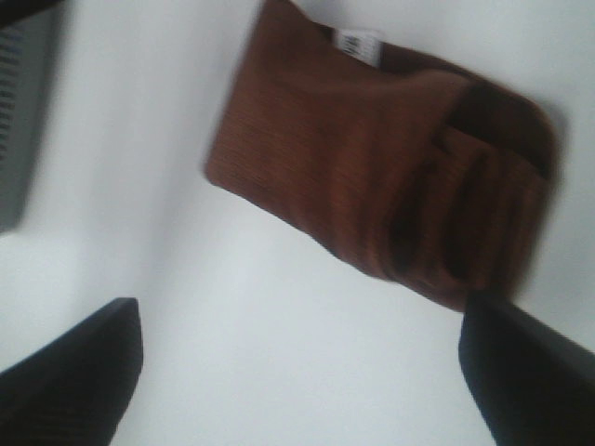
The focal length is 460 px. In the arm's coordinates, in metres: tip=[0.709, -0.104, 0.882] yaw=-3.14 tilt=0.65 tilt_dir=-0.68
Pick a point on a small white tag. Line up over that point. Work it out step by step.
Small white tag: at (363, 44)
Going straight down, the gripper lands at: (431, 274)
Gap right in the picture ≈ -0.036 m
Gap up in the picture ≈ 0.125 m
Picture right, in the arm's axes = (cos(yaw), sin(yaw)) = (cos(-3.14), sin(-3.14)) = (-1.000, -0.002)
Picture up, in the arm's axes = (-sin(yaw), cos(yaw)) = (0.002, -1.000)
Move = gap right × picture right + gap up × picture up = -0.036 × (-1.000, -0.002) + 0.125 × (0.002, -1.000) = (0.036, -0.125) m
Target = tip + move = (0.709, -0.104) + (0.036, -0.125) = (0.745, -0.229) m
Length of the move = √(0.036² + (-0.125)²) = 0.130 m
Lined up before the move (within 0.02 m)? 0.130 ≥ 0.02, so no
